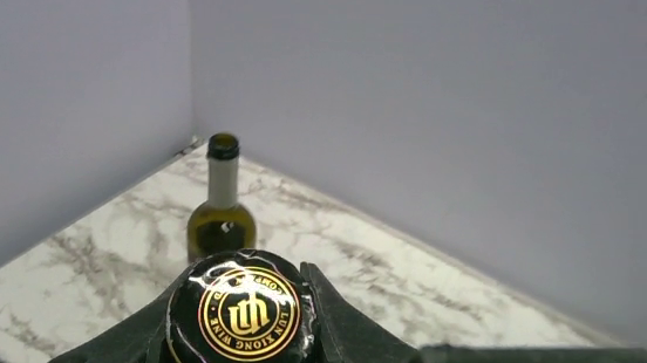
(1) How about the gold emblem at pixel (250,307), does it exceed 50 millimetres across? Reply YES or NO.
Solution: NO.
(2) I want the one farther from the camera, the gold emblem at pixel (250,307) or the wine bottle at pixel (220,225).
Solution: The wine bottle.
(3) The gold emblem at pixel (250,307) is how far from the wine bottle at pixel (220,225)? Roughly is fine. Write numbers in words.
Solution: Three hundred fifty-nine millimetres.
